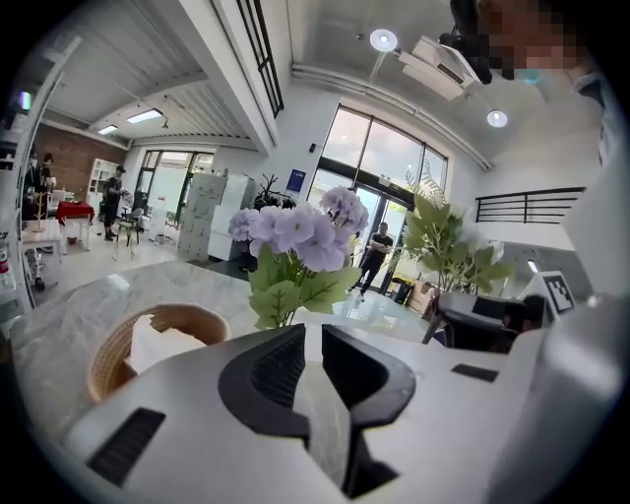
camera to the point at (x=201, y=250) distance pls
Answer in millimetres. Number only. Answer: 2656
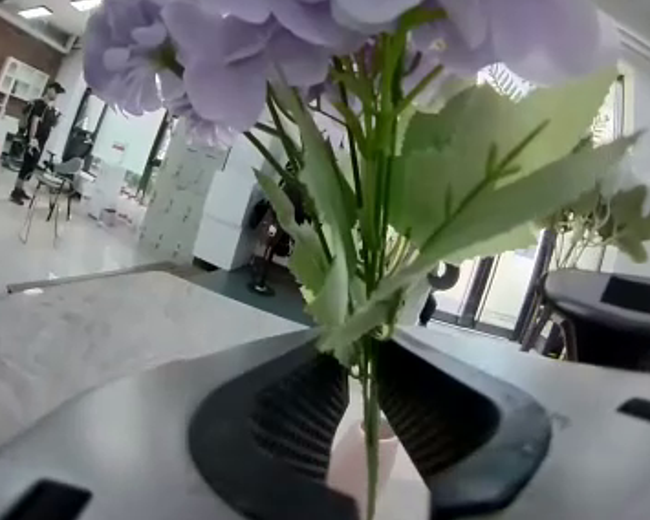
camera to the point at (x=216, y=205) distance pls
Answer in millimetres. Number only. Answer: 2909
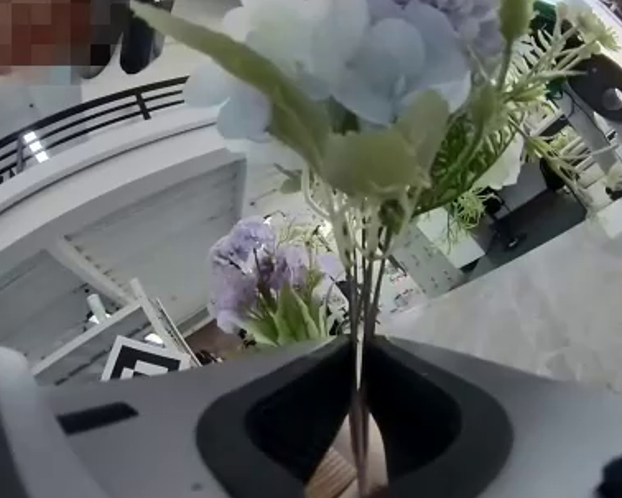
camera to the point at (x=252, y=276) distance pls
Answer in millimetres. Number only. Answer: 246
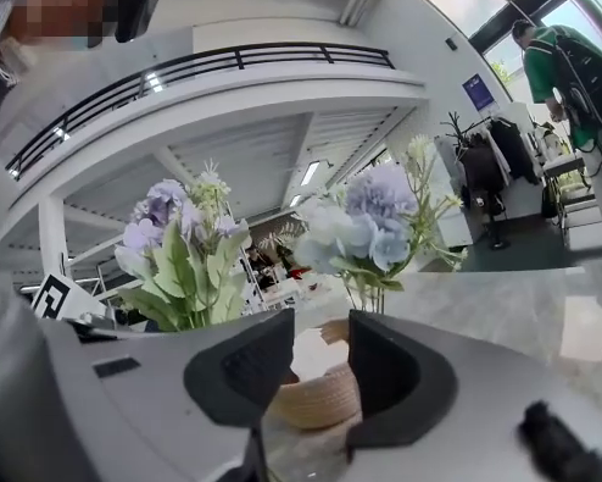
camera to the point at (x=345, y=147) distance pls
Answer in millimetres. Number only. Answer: 3943
